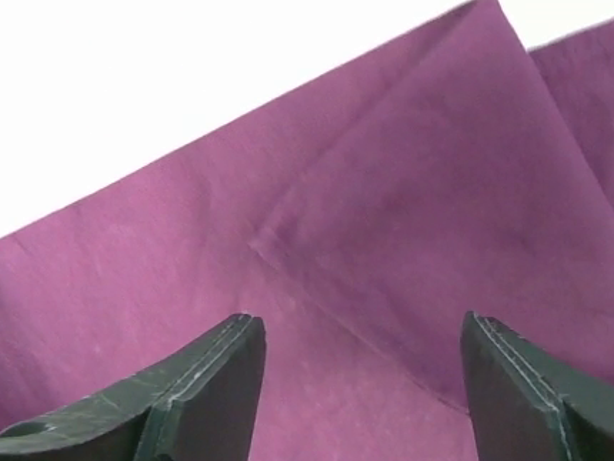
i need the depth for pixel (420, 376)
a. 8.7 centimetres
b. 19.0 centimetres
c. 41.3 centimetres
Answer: b. 19.0 centimetres
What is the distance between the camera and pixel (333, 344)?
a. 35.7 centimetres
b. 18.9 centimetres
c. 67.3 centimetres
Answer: b. 18.9 centimetres
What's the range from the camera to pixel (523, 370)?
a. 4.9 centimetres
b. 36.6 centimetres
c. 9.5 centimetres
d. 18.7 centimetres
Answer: c. 9.5 centimetres
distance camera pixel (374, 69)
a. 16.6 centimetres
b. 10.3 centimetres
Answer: a. 16.6 centimetres
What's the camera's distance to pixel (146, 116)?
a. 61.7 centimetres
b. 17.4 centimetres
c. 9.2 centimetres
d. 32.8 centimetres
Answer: b. 17.4 centimetres
